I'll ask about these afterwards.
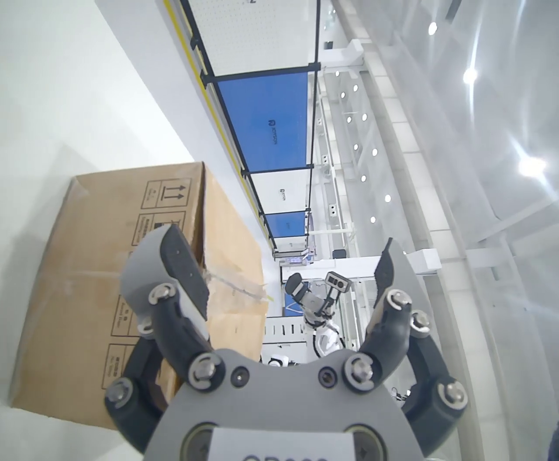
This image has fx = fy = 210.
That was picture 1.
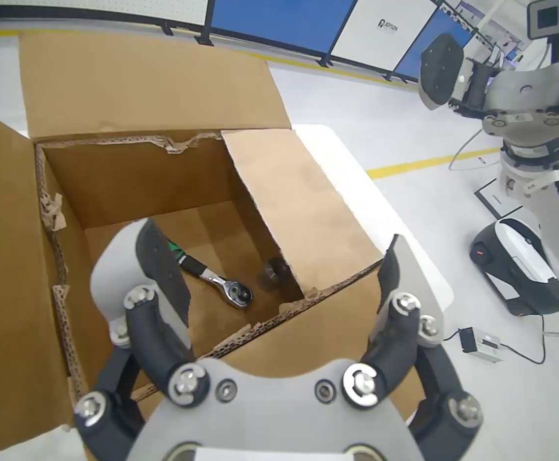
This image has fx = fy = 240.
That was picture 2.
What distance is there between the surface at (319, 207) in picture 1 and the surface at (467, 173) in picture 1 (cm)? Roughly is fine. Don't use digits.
Four hundred six centimetres.
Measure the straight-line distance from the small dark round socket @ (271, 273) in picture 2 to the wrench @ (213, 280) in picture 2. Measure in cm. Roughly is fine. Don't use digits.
Eight centimetres.
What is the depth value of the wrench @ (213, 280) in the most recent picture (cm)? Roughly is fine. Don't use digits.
Thirty-three centimetres.
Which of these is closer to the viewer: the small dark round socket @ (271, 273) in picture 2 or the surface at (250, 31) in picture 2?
The small dark round socket @ (271, 273) in picture 2.
